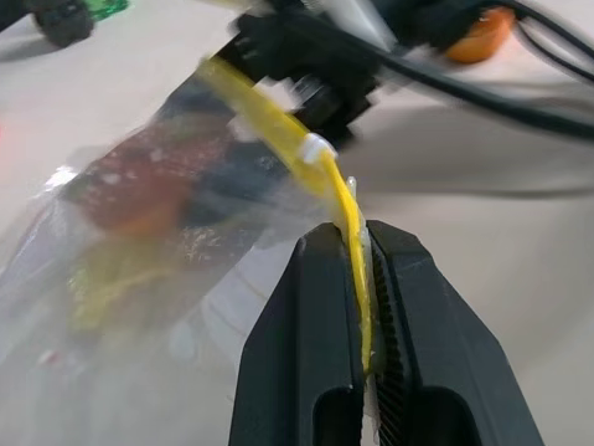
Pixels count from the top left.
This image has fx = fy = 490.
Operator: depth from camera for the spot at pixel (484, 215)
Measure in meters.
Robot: Estimated at 0.189 meters.
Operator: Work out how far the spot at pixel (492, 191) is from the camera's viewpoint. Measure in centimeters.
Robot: About 19.5 centimeters from the camera.
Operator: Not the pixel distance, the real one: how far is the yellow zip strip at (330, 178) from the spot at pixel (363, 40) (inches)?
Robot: Close to 3.4 inches.
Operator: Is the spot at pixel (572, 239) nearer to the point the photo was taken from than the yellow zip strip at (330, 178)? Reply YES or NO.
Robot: NO.
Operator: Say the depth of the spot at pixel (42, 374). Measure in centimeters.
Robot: That's 19.7 centimeters.
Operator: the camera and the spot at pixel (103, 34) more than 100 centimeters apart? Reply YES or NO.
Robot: NO.
